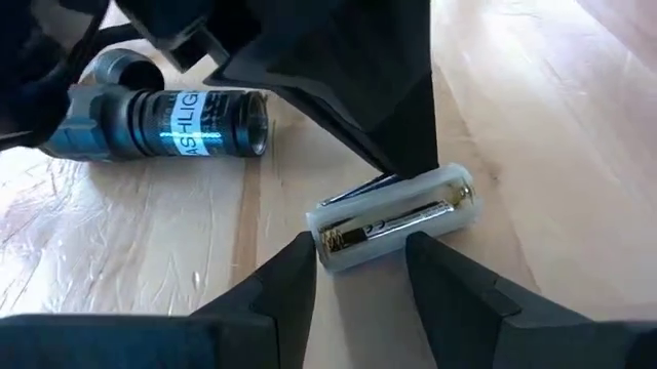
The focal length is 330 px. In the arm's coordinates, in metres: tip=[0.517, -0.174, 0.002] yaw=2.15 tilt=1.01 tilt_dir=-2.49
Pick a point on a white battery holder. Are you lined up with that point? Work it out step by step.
White battery holder: at (401, 221)
Going straight down, the gripper lands at: (361, 244)
Error right in the picture ≈ 0.013 m
Error up in the picture ≈ 0.006 m
Picture right, in the arm's axes = (cos(yaw), sin(yaw)) = (cos(2.15), sin(2.15)) = (-0.547, 0.837)
Picture up, in the arm's axes = (-sin(yaw), cos(yaw)) = (-0.837, -0.547)
Move = error right × picture right + error up × picture up = 0.013 × (-0.547, 0.837) + 0.006 × (-0.837, -0.547) = (-0.012, 0.008) m
Target = tip + move = (0.517, -0.174) + (-0.012, 0.008) = (0.505, -0.166) m
Distance to move = √((-0.012)² + 0.008²) = 0.014 m
Lined up (within 0.02 m)? 0.014 < 0.02, so yes
